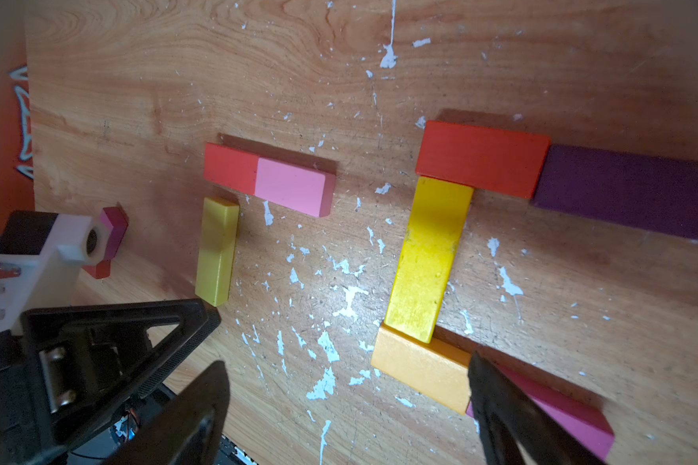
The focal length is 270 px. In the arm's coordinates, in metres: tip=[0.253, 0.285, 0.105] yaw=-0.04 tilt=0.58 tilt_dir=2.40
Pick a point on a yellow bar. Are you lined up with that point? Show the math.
Yellow bar: pixel (431, 258)
Going straight down, the gripper lands at: (406, 300)
Error right in the image ≈ 0.015 m
Error up in the image ≈ 0.026 m
Image right, in the arm's axes = (cos(yaw), sin(yaw)) = (cos(-0.04), sin(-0.04)) = (0.999, -0.040)
Image up, in the arm's axes = (-sin(yaw), cos(yaw)) = (0.040, 0.999)
Move = error right * image right + error up * image up = 0.015 * (0.999, -0.040) + 0.026 * (0.040, 0.999) = (0.016, 0.025) m
Target = tip + move = (0.253, 0.285) + (0.016, 0.025) = (0.269, 0.310) m
Length of the move = sqrt(0.016^2 + 0.025^2) = 0.030 m
Lined up (within 0.02 m)? 0.030 >= 0.02, so no
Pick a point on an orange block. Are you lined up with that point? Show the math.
Orange block: pixel (421, 368)
Going straight down, the gripper lands at: (406, 300)
Error right in the image ≈ 0.012 m
Error up in the image ≈ -0.039 m
Image right, in the arm's axes = (cos(yaw), sin(yaw)) = (cos(-0.04), sin(-0.04)) = (0.999, -0.040)
Image up, in the arm's axes = (-sin(yaw), cos(yaw)) = (0.040, 0.999)
Move = error right * image right + error up * image up = 0.012 * (0.999, -0.040) + (-0.039) * (0.040, 0.999) = (0.010, -0.039) m
Target = tip + move = (0.253, 0.285) + (0.010, -0.039) = (0.263, 0.246) m
Length of the move = sqrt(0.010^2 + (-0.039)^2) = 0.040 m
Lined up (within 0.02 m)? 0.040 >= 0.02, so no
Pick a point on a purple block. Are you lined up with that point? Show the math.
Purple block: pixel (631, 190)
Going straight down, the gripper lands at: (406, 300)
Error right in the image ≈ 0.097 m
Error up in the image ≈ 0.062 m
Image right, in the arm's axes = (cos(yaw), sin(yaw)) = (cos(-0.04), sin(-0.04)) = (0.999, -0.040)
Image up, in the arm's axes = (-sin(yaw), cos(yaw)) = (0.040, 0.999)
Move = error right * image right + error up * image up = 0.097 * (0.999, -0.040) + 0.062 * (0.040, 0.999) = (0.099, 0.058) m
Target = tip + move = (0.253, 0.285) + (0.099, 0.058) = (0.352, 0.343) m
Length of the move = sqrt(0.099^2 + 0.058^2) = 0.115 m
Lined up (within 0.02 m)? 0.115 >= 0.02, so no
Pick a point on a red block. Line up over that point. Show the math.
Red block: pixel (482, 157)
Going straight down, the gripper lands at: (406, 300)
Error right in the image ≈ 0.038 m
Error up in the image ≈ 0.079 m
Image right, in the arm's axes = (cos(yaw), sin(yaw)) = (cos(-0.04), sin(-0.04)) = (0.999, -0.040)
Image up, in the arm's axes = (-sin(yaw), cos(yaw)) = (0.040, 0.999)
Move = error right * image right + error up * image up = 0.038 * (0.999, -0.040) + 0.079 * (0.040, 0.999) = (0.041, 0.077) m
Target = tip + move = (0.253, 0.285) + (0.041, 0.077) = (0.294, 0.362) m
Length of the move = sqrt(0.041^2 + 0.077^2) = 0.087 m
Lined up to begin with (within 0.02 m)? 0.087 >= 0.02, so no
